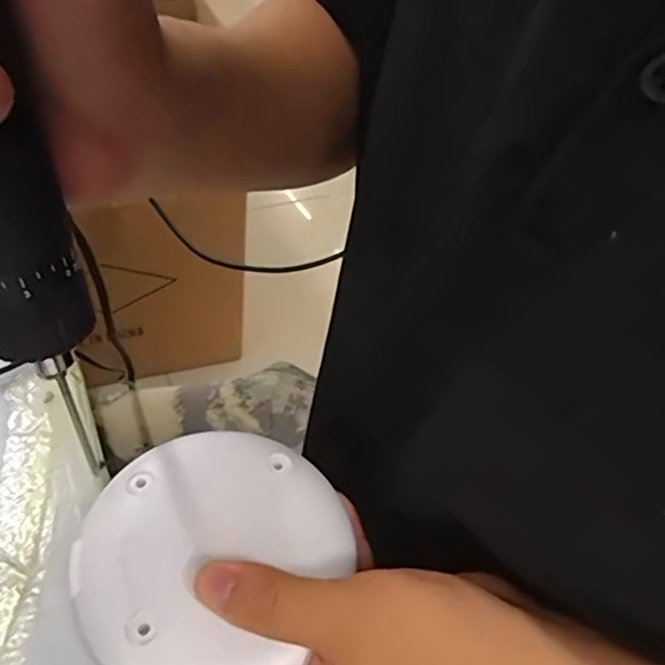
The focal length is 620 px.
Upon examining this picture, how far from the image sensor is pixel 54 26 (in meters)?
0.141

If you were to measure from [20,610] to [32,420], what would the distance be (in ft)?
0.306

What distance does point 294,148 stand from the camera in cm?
29.1

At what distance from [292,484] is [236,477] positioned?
24mm

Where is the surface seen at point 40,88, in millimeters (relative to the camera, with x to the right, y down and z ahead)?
(-73, -61, 149)

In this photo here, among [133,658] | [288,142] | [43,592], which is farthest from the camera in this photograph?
[288,142]

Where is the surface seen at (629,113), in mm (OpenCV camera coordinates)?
(72, -53, 155)

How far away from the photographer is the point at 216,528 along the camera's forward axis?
24.0 cm

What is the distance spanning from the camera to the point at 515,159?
0.185 m

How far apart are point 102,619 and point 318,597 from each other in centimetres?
7.9

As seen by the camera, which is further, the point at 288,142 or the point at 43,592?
the point at 288,142

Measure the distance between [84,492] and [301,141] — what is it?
190 mm

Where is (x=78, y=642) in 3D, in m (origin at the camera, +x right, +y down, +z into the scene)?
(-0.094, 0.115, 0.223)

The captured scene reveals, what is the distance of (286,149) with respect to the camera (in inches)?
11.27

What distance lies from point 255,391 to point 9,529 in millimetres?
286

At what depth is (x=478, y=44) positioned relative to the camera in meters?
0.198

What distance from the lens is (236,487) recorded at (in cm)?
25.5

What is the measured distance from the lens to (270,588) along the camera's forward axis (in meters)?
0.210

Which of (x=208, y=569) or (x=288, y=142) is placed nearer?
(x=208, y=569)

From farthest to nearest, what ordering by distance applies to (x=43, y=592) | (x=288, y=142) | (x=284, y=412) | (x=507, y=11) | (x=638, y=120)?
1. (x=284, y=412)
2. (x=288, y=142)
3. (x=43, y=592)
4. (x=507, y=11)
5. (x=638, y=120)

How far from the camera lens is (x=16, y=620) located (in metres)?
0.225

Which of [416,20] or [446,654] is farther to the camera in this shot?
[416,20]
